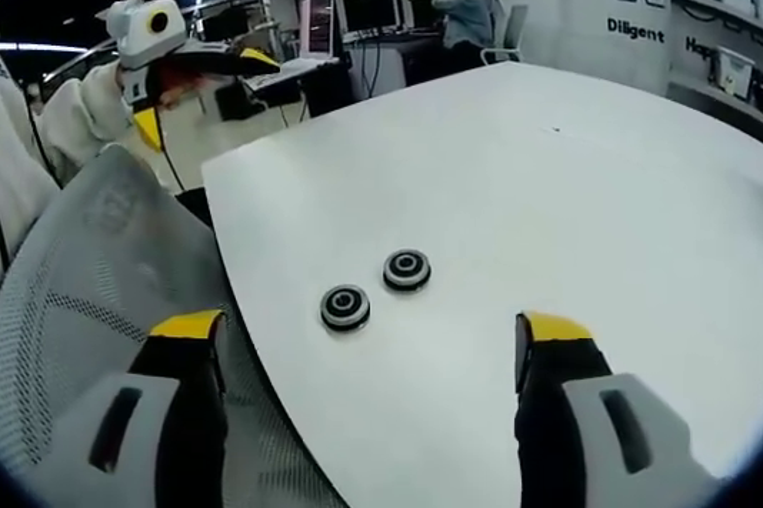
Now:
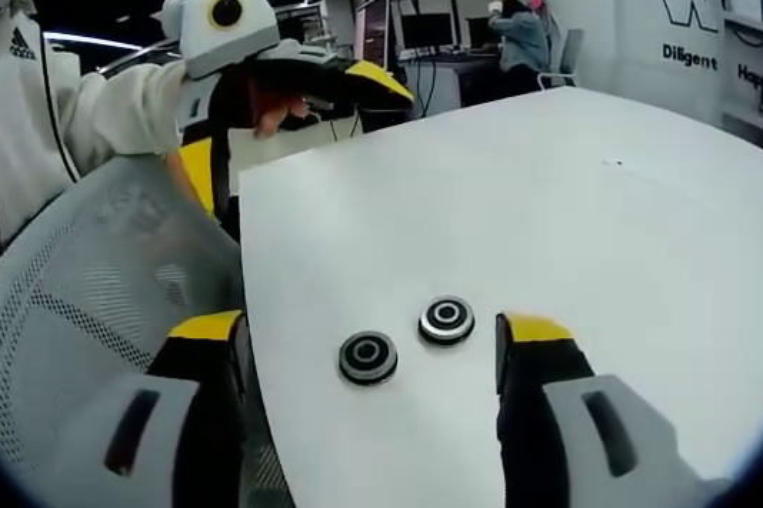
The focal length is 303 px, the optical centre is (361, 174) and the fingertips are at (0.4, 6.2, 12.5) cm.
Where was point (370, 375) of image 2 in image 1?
[348, 321]
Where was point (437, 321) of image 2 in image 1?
[399, 270]
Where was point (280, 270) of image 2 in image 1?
[254, 244]
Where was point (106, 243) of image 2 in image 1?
[100, 238]
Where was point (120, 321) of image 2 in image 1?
[124, 307]
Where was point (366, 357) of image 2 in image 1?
[343, 305]
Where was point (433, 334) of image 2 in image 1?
[396, 282]
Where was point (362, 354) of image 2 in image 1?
[339, 303]
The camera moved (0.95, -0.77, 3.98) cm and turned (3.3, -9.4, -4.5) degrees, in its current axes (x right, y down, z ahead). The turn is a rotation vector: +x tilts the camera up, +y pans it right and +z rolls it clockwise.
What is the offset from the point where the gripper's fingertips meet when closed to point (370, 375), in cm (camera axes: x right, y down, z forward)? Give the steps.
Match in image 1: (348, 321)
Lens distortion: too large to triangulate
Depth: about 17.1 cm
Right of the camera: about 0.6 cm
Down from the camera: about 13.5 cm
From the fingertips = (right, down, depth) - fingertips = (0.6, 13.5, 17.1) - (0.4, 6.2, 12.5) = (0.2, 7.3, 4.6) cm
Would closing now pinch that exact spot? no
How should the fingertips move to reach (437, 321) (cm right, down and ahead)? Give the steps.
Match in image 1: (399, 270)
Lens distortion: too large to triangulate
Depth: about 20.1 cm
Right of the camera: about 5.6 cm
Down from the camera: about 10.9 cm
From the fingertips = (right, down, depth) - fingertips = (5.6, 10.9, 20.1) - (0.4, 6.2, 12.5) = (5.2, 4.7, 7.6) cm
Would closing now pinch that exact spot? no
